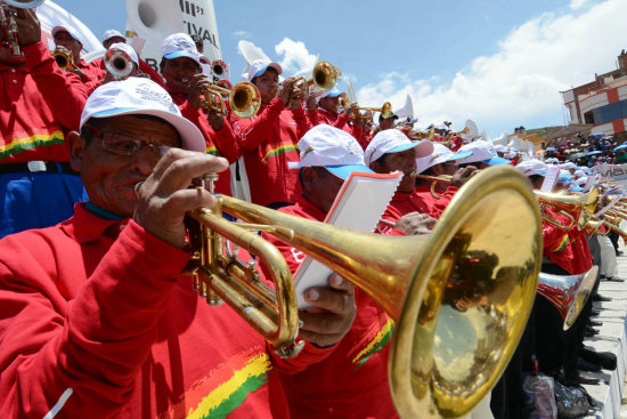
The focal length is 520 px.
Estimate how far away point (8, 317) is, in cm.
60.8
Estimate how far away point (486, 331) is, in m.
0.727
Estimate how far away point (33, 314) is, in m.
0.603
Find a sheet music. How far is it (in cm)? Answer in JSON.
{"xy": [352, 216], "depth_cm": 71.6}
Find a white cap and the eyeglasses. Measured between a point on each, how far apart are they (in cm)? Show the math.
White cap: at (141, 105), depth ~ 77.9 cm
Eyeglasses: at (125, 143), depth ~ 78.1 cm
Difference across the image ~ 6.1 cm
Depth difference = 78.1 - 77.9 = 0.2 cm
Total distance = sqrt(difference across the image**2 + depth difference**2) = sqrt(6.1**2 + 0.2**2) = 6.1 cm
